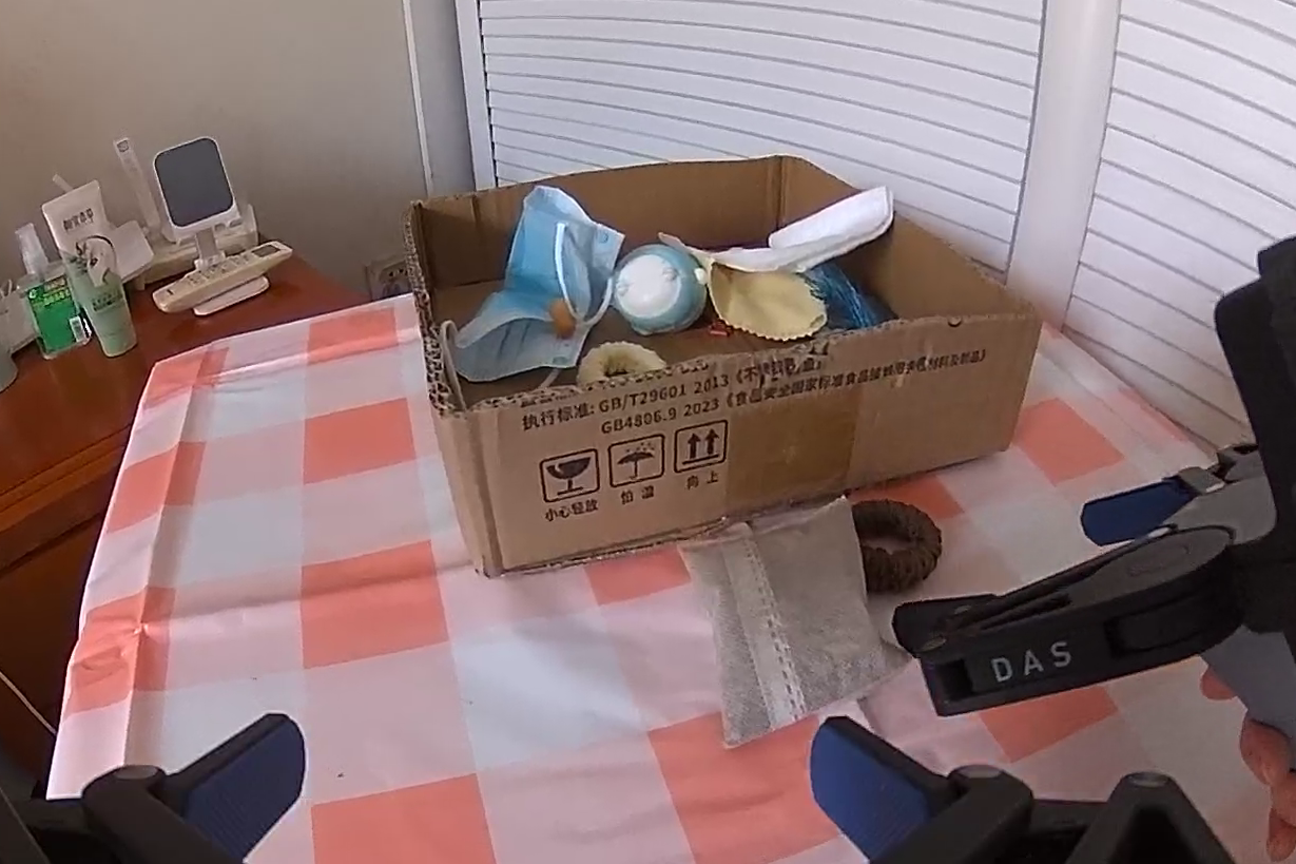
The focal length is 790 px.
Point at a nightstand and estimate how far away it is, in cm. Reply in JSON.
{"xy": [0, 492], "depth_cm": 46.5}
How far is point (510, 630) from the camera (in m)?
0.278
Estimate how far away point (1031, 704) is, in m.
0.230
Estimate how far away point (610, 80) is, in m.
0.725
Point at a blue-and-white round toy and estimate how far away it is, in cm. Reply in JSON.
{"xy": [657, 283], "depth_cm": 35.7}
